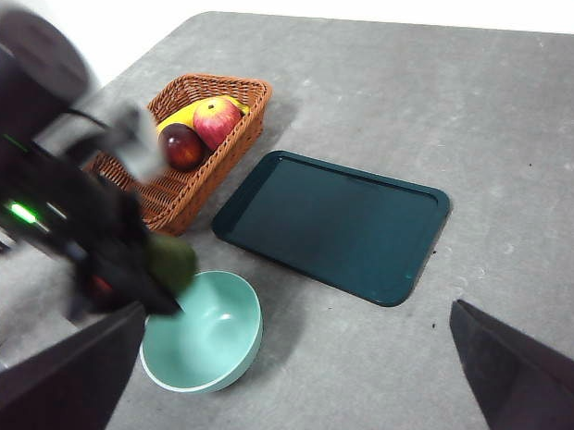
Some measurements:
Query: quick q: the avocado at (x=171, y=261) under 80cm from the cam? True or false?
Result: true
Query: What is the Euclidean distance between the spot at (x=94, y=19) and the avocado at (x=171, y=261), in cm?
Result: 80.3cm
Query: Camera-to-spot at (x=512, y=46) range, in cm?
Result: 63.5cm
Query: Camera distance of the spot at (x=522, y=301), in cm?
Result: 39.4cm
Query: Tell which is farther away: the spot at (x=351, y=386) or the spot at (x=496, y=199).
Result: the spot at (x=496, y=199)
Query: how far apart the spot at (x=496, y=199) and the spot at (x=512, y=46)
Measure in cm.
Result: 31.0cm
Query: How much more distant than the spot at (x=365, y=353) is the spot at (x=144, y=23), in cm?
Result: 56.4cm
